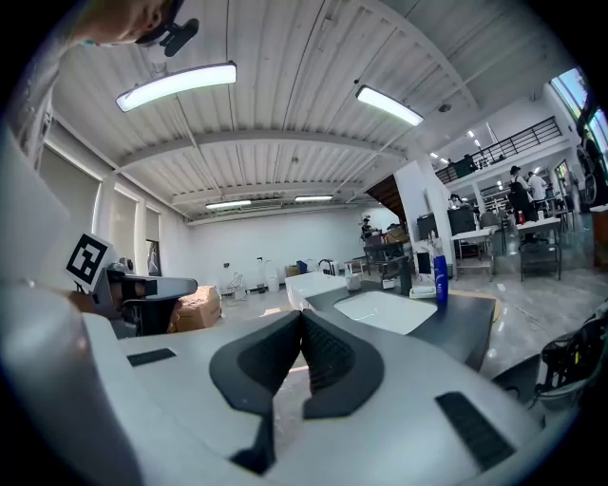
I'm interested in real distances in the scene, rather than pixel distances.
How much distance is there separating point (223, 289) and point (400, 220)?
7064mm

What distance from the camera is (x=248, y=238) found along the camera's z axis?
4.765 m

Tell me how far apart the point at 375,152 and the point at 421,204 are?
88.14 inches

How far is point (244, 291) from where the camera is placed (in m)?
4.232

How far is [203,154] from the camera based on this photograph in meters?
1.953

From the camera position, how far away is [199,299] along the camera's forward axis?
222.0cm

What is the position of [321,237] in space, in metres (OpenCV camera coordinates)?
(0.701, -0.085, 5.385)

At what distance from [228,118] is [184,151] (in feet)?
2.662

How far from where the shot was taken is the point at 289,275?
15.031 ft

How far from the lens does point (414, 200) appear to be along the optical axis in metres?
3.266

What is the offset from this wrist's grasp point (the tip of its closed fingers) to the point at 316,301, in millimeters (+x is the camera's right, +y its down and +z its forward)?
(86, 299, 673)

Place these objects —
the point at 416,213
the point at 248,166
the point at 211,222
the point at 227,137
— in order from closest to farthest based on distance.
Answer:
the point at 227,137 < the point at 248,166 < the point at 416,213 < the point at 211,222

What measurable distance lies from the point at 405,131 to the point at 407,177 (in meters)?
1.664

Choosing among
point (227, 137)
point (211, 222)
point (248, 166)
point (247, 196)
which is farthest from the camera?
point (211, 222)

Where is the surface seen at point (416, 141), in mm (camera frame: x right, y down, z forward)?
(2470, -2140, 2259)

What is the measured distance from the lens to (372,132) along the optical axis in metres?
2.097

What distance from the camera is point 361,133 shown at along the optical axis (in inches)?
83.98

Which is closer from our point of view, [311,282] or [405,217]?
[311,282]

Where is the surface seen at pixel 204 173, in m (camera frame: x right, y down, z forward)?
(-2.034, -1.384, 2.465)

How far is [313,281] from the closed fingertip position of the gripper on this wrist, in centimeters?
220.6

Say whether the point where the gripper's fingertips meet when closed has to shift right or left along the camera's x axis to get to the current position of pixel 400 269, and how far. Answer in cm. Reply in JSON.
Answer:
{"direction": "right", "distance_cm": 48.4}

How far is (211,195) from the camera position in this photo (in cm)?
311.0

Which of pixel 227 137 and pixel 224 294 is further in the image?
pixel 224 294

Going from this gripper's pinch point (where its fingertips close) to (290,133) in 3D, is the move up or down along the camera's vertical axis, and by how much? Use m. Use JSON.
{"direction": "up", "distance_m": 1.711}

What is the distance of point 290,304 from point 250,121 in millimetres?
3322

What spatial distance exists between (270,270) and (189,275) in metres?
2.619

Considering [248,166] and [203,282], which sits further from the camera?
[203,282]
